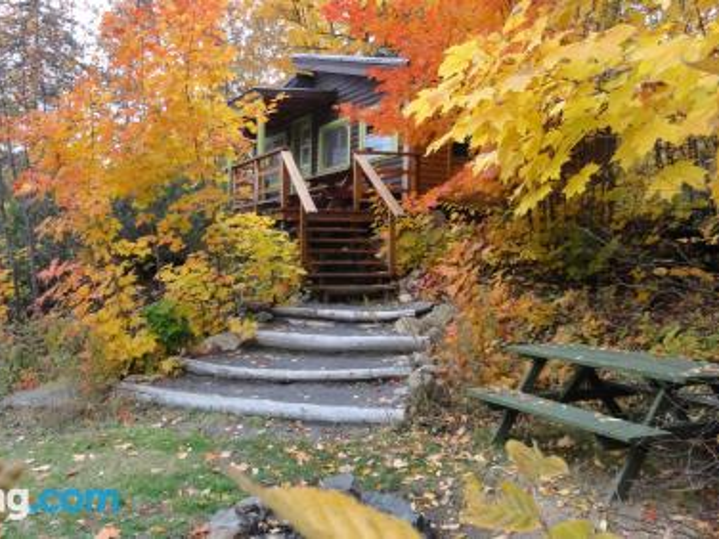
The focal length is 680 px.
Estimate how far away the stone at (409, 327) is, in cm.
744.7
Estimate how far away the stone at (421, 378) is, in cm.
550.0
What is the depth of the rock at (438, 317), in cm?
738.1
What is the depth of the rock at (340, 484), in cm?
392.0
